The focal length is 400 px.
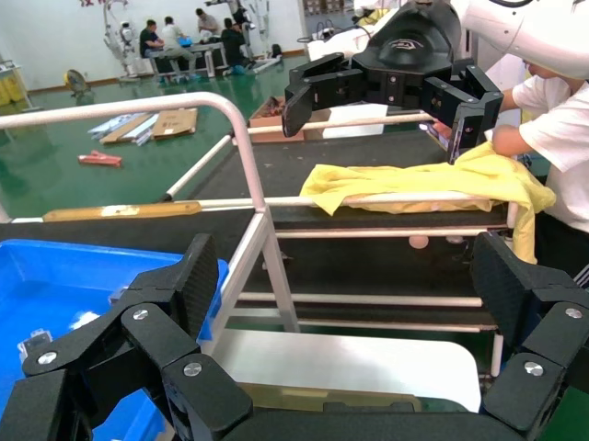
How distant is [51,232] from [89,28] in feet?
22.120

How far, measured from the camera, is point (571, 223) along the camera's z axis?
1126mm

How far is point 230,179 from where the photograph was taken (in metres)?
1.524

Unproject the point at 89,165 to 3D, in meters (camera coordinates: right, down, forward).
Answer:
(-2.003, -0.537, 4.062)

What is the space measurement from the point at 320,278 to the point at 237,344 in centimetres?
74.3

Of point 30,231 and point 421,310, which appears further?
point 421,310

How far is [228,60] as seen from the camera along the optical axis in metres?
6.349

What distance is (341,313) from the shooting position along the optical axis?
142.1 cm

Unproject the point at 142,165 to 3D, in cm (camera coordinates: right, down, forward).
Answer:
(-147.7, -53.3, 401.0)

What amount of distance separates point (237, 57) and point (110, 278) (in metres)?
6.342

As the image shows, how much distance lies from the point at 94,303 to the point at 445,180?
931 mm

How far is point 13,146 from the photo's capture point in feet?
15.080

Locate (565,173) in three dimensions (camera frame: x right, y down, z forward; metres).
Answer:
(0.765, -0.134, 1.076)

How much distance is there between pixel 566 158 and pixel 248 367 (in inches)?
35.61

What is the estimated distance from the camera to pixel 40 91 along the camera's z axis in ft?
22.226

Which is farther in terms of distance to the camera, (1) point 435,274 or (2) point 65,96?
(2) point 65,96

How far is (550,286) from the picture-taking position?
11.3 centimetres

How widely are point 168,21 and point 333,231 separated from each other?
6.161 metres

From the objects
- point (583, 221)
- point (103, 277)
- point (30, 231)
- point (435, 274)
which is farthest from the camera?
point (435, 274)

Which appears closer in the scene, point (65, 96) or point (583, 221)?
point (583, 221)

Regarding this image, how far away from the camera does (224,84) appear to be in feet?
19.185

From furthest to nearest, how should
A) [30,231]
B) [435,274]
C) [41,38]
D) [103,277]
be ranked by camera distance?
[41,38] > [435,274] > [30,231] > [103,277]

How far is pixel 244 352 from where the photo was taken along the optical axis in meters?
0.813
